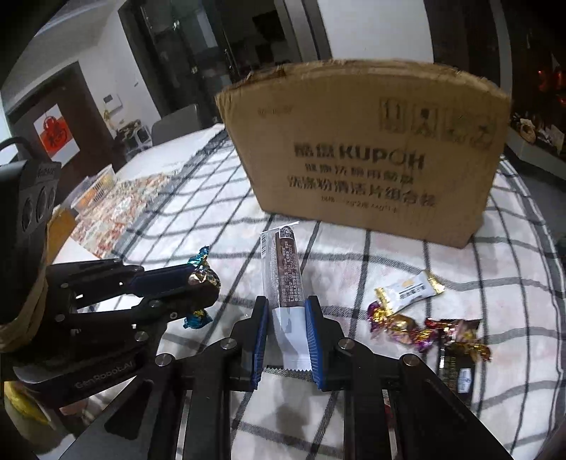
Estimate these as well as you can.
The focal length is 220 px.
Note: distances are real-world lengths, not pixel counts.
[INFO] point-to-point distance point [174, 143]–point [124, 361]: 88.5 centimeters
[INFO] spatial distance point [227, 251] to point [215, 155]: 31.7 centimeters
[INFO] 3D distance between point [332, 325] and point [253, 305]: 10.7 centimeters
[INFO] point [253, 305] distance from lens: 18.7 centimeters
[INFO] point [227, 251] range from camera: 23.8 centimeters
